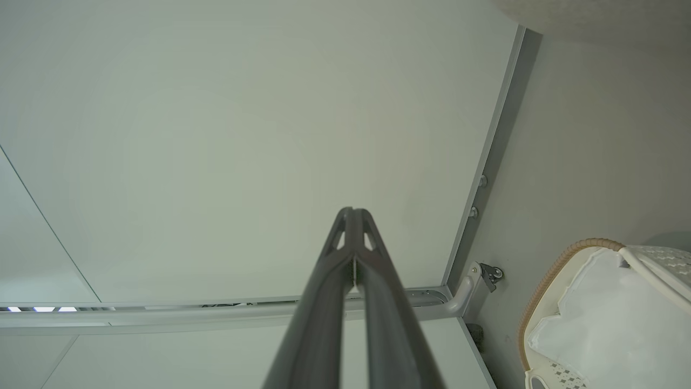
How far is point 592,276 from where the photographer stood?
0.376 metres

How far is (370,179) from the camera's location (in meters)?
0.699

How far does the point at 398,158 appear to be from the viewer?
674mm

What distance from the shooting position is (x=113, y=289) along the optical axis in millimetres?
779

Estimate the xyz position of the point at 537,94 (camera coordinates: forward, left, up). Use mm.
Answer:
(590, -438, 225)

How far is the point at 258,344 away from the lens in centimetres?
71.6

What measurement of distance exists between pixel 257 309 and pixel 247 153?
19.56 inches

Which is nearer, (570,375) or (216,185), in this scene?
(570,375)

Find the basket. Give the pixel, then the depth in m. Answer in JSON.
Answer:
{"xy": [556, 270], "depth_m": 0.392}

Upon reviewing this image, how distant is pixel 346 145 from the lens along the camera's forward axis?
2.124 feet

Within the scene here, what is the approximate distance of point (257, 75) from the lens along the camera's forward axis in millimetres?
550

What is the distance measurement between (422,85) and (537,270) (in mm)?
503

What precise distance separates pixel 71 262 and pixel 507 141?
1.248 m

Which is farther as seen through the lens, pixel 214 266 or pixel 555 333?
pixel 214 266

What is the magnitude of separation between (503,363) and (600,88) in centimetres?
71.9

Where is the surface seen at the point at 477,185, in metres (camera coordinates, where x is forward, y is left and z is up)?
(0.734, -0.368, 0.022)

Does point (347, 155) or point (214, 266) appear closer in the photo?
point (347, 155)

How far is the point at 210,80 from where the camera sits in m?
0.541
